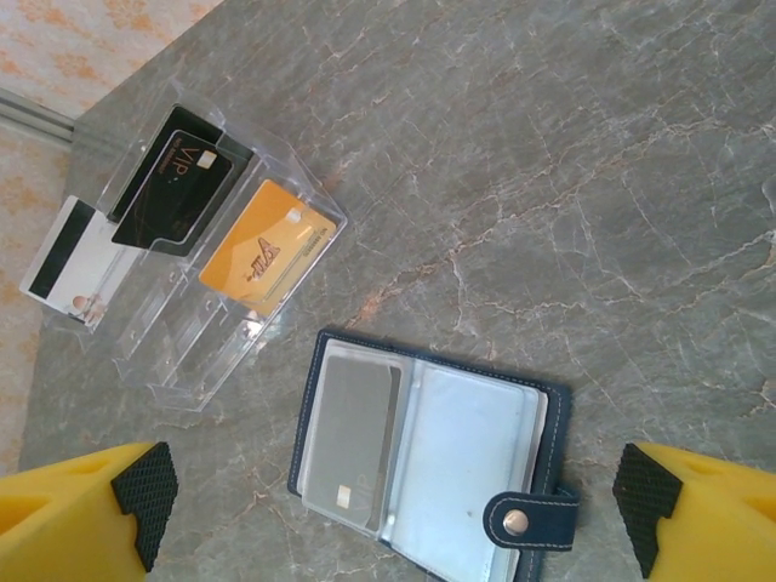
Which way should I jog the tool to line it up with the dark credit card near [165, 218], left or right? Left
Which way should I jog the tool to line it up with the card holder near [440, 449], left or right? Right
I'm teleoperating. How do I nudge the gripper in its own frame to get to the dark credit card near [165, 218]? 14.7 cm to the left, 2.1 cm down, 22.5 cm forward
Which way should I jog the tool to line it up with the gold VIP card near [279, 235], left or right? Left
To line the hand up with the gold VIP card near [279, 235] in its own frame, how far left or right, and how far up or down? 7.5 cm to the left, 3.4 cm down
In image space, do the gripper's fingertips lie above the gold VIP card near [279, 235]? No
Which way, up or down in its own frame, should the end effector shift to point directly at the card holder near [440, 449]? Down
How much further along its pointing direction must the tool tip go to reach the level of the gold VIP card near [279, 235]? 22.6 cm
